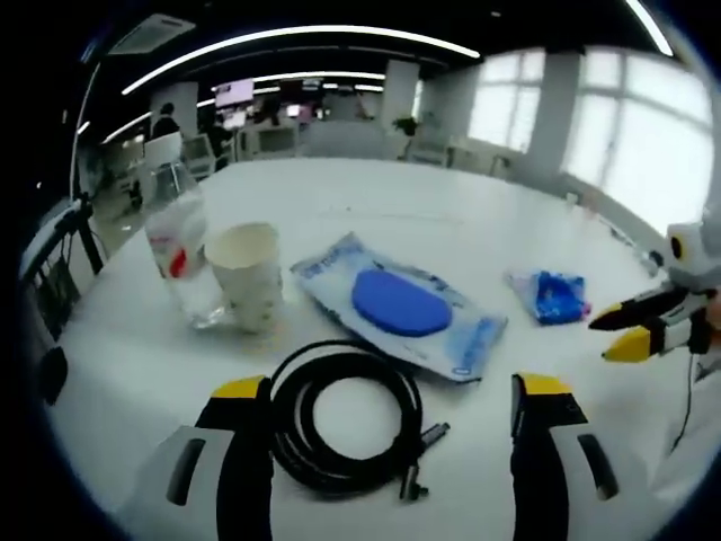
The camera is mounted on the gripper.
> depth from camera for the white table at (451, 214)
[centimeters] Return JSON.
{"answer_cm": 49.1}
> depth from camera for the small blue tissue packet at (550, 296)
[centimeters] Return JSON.
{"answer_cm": 27.9}
> depth from camera for the paper cup at (250, 274)
[centimeters] Return JSON.
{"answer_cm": 15.1}
